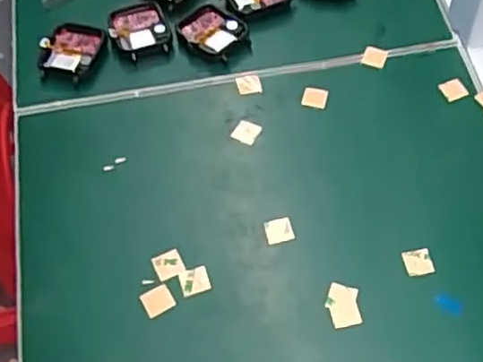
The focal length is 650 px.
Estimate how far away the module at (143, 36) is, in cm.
44.8
